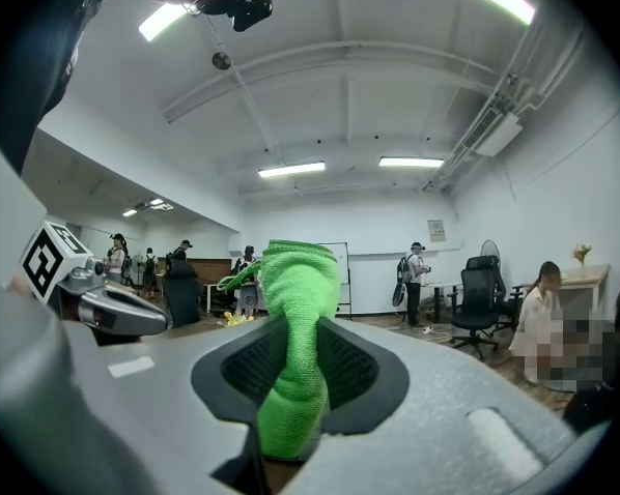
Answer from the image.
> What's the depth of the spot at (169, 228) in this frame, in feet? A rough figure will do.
Roughly 14 feet.
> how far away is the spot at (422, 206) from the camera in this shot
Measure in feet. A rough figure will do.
11 feet or so.
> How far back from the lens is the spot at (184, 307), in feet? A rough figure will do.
Maybe 4 feet.
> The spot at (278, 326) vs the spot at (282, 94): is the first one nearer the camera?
Yes
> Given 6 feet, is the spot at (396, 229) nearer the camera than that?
No
